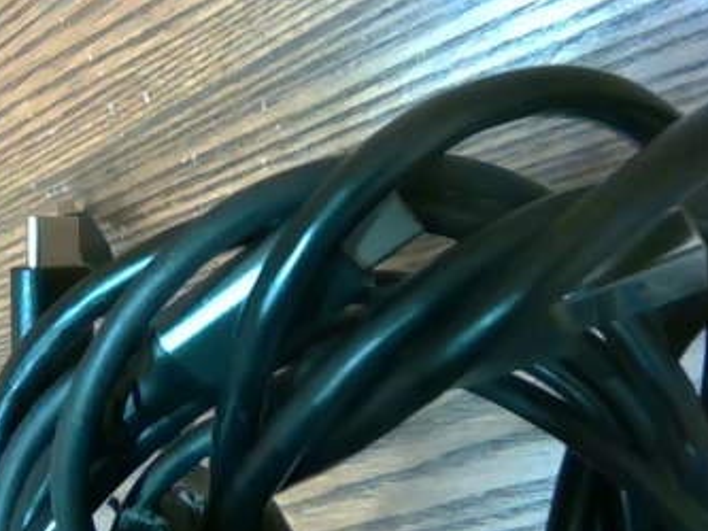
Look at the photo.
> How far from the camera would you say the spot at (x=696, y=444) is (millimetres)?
About 91 millimetres from the camera.
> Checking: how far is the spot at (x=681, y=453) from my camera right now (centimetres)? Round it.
9 centimetres.
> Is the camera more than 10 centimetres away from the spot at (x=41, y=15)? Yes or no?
Yes.
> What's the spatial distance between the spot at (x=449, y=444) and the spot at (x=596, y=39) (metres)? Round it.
They're about 0.10 metres apart.
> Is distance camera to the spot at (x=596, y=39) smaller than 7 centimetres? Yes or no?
No.
